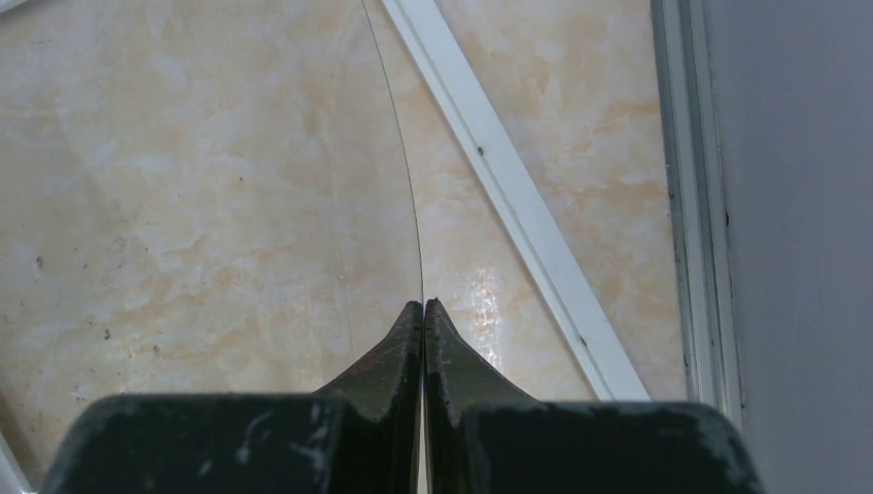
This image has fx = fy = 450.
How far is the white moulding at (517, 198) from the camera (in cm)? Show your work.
Physical size ≈ 2.4 cm
Edges: (496, 210), (535, 189)
Size in pixels = √((535 - 496)² + (210 - 189)²) = 44 px
Depth = focal length · physical size / size in pixels = 450 · 2.4 / 44 = 24.5 cm
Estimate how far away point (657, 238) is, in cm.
27.2
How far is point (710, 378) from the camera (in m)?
0.29
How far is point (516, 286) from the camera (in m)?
0.27
